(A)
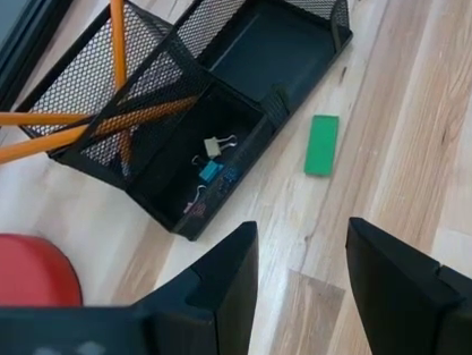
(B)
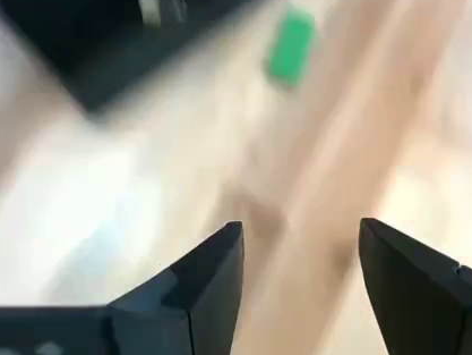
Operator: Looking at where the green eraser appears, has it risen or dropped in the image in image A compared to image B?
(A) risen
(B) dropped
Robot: (B) dropped
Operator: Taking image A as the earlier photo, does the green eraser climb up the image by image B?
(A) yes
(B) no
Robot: (A) yes
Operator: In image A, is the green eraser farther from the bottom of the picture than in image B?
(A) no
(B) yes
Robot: (A) no
